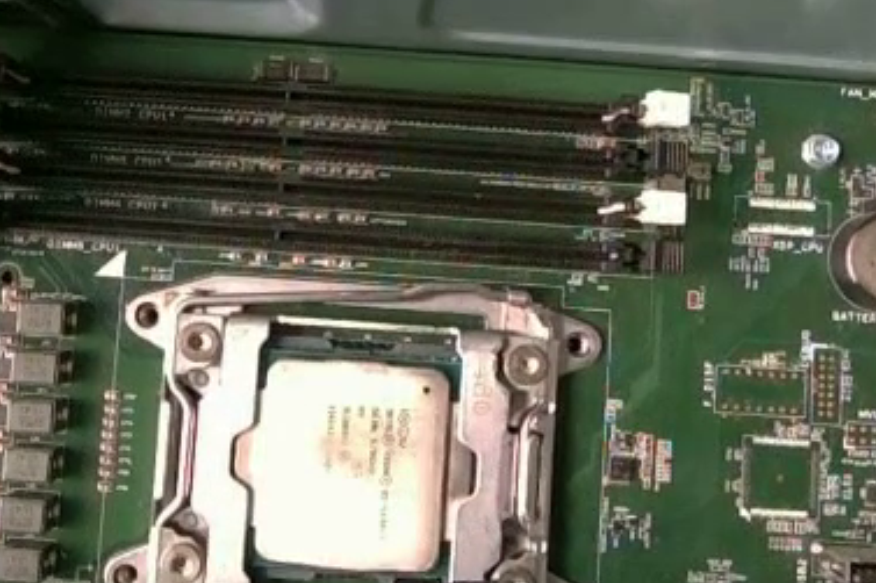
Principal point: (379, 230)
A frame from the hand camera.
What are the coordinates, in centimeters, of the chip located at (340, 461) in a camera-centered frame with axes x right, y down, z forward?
-0.8, 4.8, 19.0
